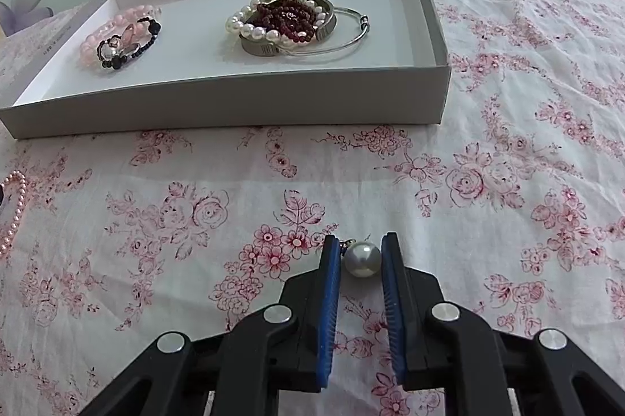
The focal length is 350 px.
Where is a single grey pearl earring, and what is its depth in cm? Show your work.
Pixel: (361, 259)
Edges: (362, 240), (362, 278)
Span in the image = 278 - 240 = 38 px
True span ≈ 1.3 cm
Distance = focal length × true span / span in the image = 350 × 1.3 / 38 = 12.0 cm
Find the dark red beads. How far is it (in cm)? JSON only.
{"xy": [288, 15], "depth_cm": 21.9}
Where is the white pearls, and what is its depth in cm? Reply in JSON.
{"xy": [259, 20], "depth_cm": 22.0}
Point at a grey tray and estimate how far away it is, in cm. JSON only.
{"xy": [225, 105], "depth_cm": 15.8}
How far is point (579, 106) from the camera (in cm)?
17.7
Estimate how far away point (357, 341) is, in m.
0.107
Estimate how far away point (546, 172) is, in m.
0.149
